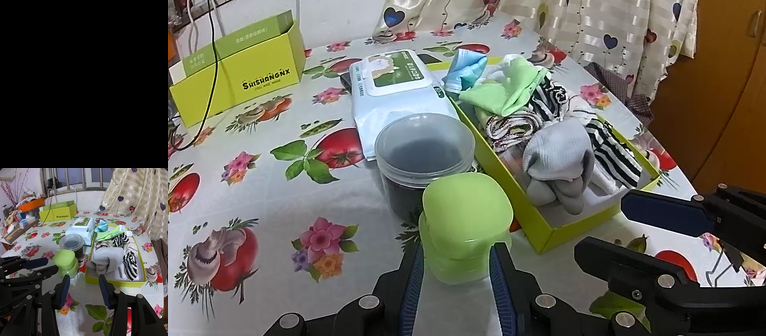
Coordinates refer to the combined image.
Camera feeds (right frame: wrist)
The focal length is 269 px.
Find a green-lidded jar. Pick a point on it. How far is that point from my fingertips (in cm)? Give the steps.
Where the fingertips would meet: pixel (453, 253), depth ≈ 13.1 cm
Green-lidded jar: pixel (465, 226), depth ≈ 13.7 cm
Forward = object depth - fingertip depth = 13.7 - 13.1 = 0.6 cm
Right of the fingertips ≈ 0.6 cm
Down from the fingertips ≈ -1.3 cm
Total distance = sqrt(forward^2 + right^2 + down^2) = sqrt(0.6^2 + 0.6^2 + (-1.3)^2) = 1.6 cm
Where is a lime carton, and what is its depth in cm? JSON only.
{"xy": [236, 73], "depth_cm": 31.7}
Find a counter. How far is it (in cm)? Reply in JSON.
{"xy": [250, 204], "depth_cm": 21.0}
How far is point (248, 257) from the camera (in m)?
0.173
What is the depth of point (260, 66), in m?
0.335
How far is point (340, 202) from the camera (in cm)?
22.0
